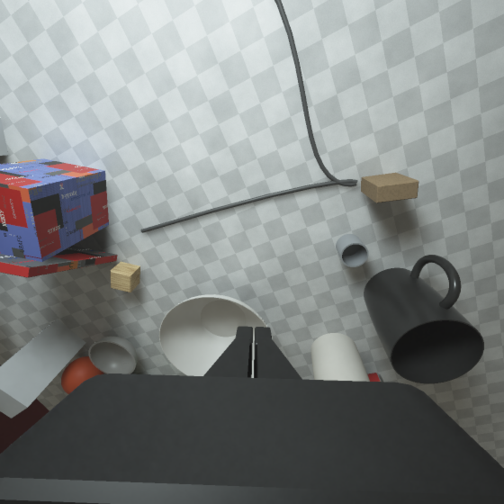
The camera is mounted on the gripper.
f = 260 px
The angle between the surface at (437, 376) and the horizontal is 90 deg.
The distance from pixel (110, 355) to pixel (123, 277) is 8.1 inches.
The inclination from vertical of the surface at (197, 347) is 42 deg.
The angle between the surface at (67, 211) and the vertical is 0 deg.
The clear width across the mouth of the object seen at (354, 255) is 1.2 inches.
